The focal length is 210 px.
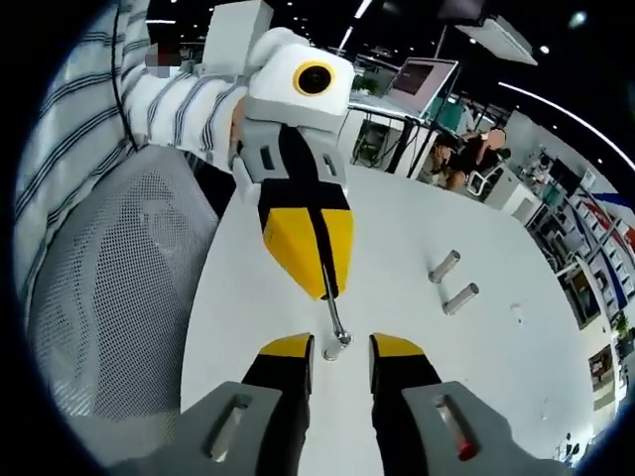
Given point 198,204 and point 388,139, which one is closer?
point 198,204

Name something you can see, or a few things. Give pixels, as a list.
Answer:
- thin wire cotter pin (333, 315)

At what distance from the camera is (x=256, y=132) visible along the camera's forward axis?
124 mm

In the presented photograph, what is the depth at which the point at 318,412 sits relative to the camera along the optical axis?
0.162 meters

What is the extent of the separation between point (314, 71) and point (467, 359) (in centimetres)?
37.2

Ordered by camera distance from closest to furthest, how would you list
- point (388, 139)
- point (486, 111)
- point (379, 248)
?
point (379, 248) → point (388, 139) → point (486, 111)

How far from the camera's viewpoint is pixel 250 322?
0.701ft

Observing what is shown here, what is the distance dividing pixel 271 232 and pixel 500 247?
2.118 feet

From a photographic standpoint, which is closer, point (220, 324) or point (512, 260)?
point (220, 324)

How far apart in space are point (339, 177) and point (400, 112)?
0.521m

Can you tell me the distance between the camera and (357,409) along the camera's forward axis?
6.69 inches

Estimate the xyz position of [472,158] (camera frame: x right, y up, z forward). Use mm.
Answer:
(1461, 882, 1694)

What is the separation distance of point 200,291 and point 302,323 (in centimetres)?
13.1

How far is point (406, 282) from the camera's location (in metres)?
0.306

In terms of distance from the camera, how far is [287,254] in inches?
3.97

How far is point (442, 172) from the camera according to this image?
1.876 m

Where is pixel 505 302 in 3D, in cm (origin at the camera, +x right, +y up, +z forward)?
(37.2, -12.7, 32.4)

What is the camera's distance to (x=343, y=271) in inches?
4.17
